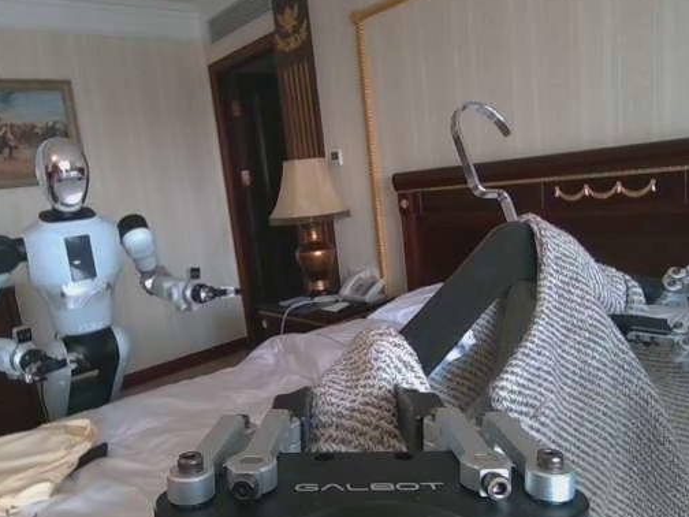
The spot at <518, 67> sits 2.15 m from the camera.
The camera depth at the spot at <334, 10> is 2.84 m.
In camera coordinates, the spot at <332, 23> has a depth of 2.87 m.
